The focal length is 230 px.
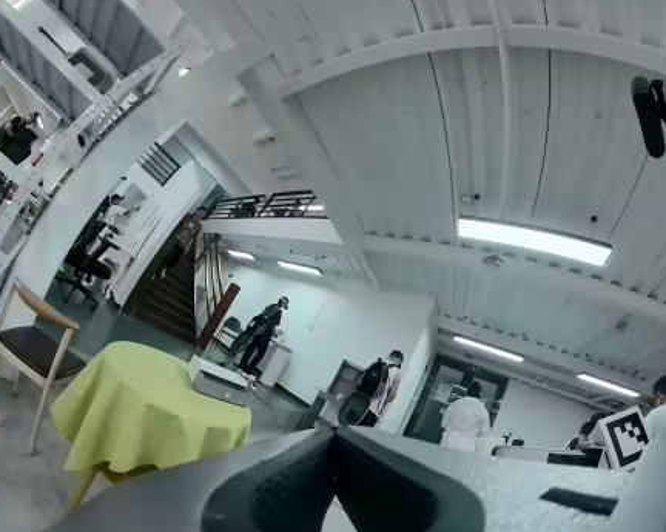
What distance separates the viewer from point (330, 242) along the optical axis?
3466 mm

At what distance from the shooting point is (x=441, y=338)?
4.739m

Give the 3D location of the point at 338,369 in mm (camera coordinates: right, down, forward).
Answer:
(93, 1677, 3539)

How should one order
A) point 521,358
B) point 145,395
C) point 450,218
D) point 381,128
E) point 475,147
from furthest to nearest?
point 521,358, point 450,218, point 381,128, point 475,147, point 145,395

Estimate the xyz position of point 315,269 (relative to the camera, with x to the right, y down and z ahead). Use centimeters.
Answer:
(-32.8, 5.2, 433.6)

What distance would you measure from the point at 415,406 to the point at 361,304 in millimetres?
3247

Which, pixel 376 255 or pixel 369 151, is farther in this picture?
pixel 376 255

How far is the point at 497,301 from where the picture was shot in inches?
116.32

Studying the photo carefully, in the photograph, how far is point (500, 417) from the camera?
12.837 ft

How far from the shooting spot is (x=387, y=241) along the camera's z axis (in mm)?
3072

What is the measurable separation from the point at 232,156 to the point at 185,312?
592.2cm

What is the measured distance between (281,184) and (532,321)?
8.952m

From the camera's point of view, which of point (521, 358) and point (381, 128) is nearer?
point (381, 128)

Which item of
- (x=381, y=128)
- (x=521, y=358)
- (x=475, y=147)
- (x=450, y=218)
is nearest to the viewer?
(x=475, y=147)

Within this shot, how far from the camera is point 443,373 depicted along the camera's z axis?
16.812 ft

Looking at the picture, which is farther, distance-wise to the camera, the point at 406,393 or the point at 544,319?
the point at 406,393

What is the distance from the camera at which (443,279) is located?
325.0cm

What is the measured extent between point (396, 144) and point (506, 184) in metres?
0.956

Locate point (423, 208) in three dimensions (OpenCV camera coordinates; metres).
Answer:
(0.954, -0.629, 2.441)

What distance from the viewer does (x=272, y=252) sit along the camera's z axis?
18.201ft

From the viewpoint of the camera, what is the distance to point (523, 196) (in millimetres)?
1677

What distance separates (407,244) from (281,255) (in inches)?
131.04

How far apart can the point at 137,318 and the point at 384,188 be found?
12.118 ft
